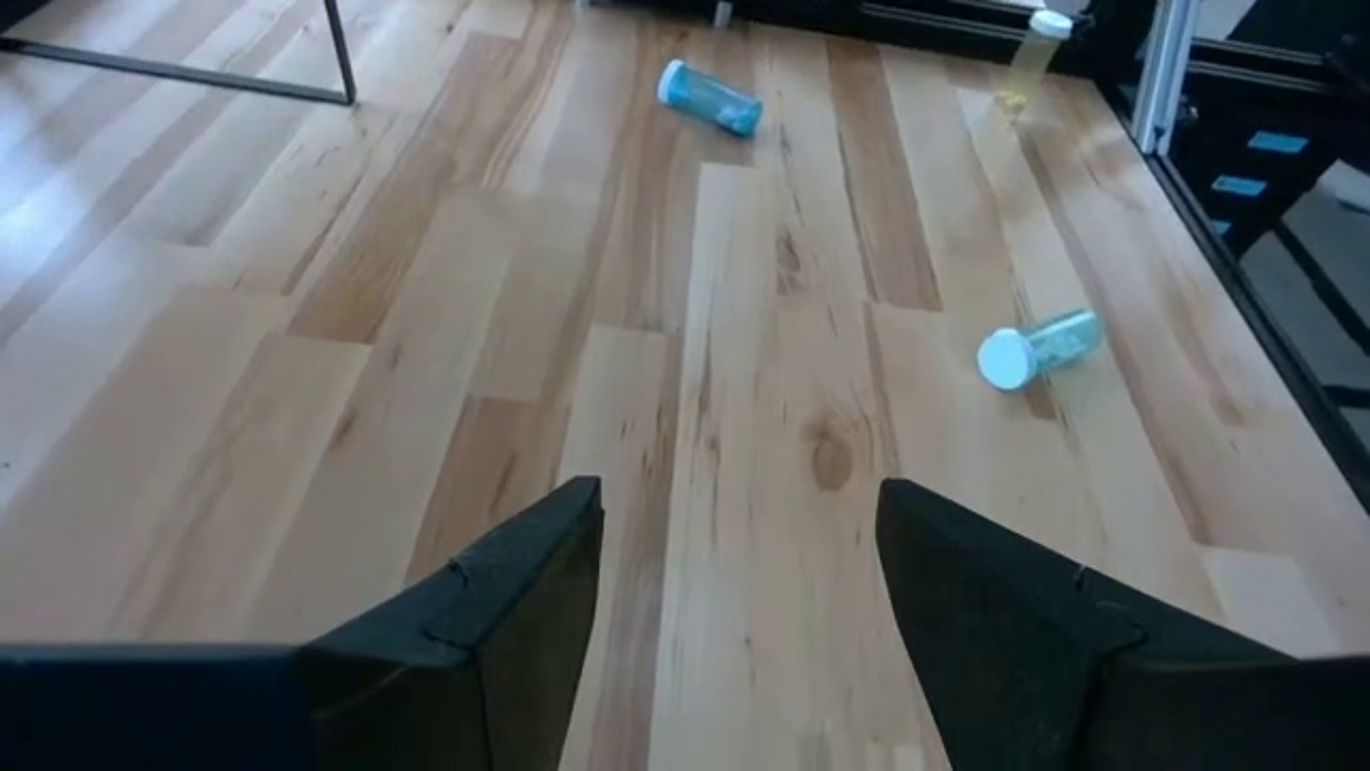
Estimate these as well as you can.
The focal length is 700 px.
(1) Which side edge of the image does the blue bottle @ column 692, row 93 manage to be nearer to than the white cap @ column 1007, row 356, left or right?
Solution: left
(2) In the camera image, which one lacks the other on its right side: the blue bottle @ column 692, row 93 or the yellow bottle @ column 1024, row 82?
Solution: the yellow bottle
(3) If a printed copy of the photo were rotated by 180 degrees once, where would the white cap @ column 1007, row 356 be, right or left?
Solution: left
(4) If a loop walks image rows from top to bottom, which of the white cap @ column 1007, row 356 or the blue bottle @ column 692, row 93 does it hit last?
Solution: the white cap
